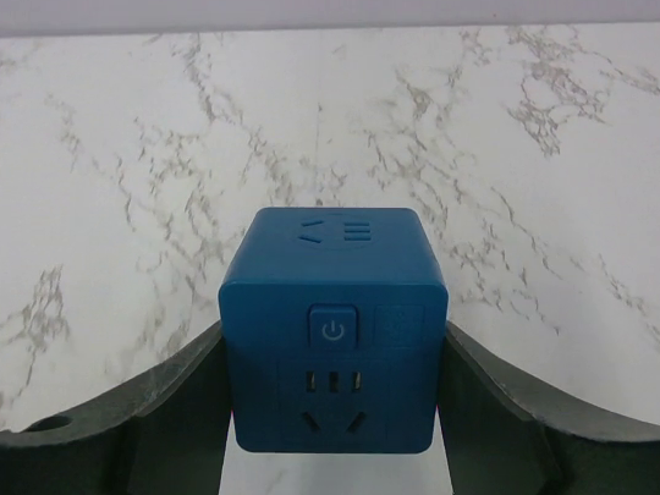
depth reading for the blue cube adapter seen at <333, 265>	12.8 centimeters
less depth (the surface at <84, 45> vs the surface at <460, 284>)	the surface at <460, 284>
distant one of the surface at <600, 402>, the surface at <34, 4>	the surface at <34, 4>
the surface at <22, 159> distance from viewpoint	32.9 centimeters
